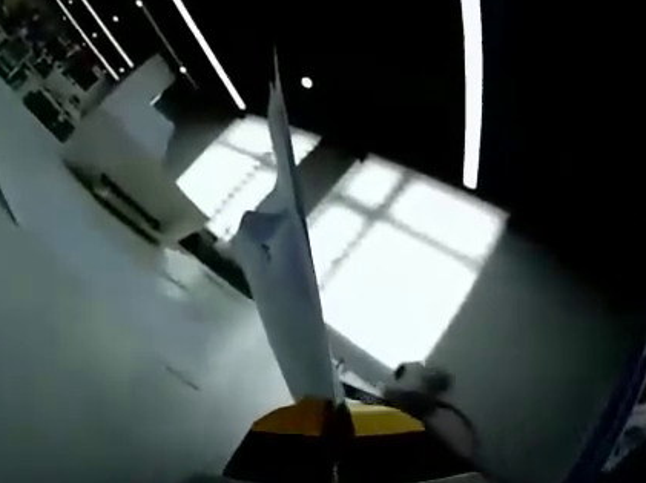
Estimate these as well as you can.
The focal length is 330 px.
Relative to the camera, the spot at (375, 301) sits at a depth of 8.8 ft.
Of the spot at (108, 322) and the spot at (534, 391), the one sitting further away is the spot at (534, 391).
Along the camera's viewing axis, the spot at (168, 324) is 1.0 ft out.
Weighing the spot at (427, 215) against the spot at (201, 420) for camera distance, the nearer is the spot at (201, 420).
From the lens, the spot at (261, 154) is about 13.6 ft away.
